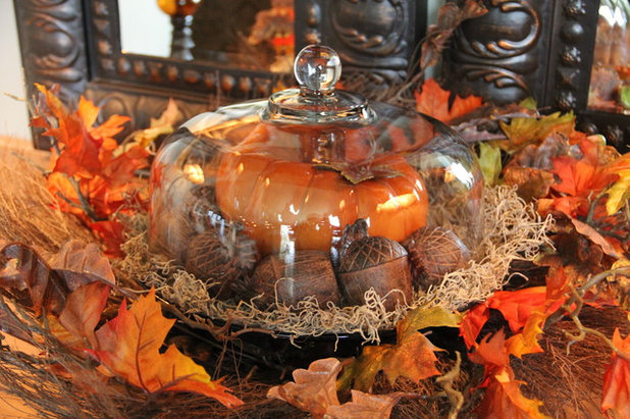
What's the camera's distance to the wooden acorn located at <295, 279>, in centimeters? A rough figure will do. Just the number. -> 91
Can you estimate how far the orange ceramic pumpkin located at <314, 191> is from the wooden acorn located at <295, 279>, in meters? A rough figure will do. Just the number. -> 0.07
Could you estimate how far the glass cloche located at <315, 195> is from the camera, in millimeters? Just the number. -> 919
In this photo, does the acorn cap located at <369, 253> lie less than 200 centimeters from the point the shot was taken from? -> Yes
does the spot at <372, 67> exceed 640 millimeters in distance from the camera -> Yes
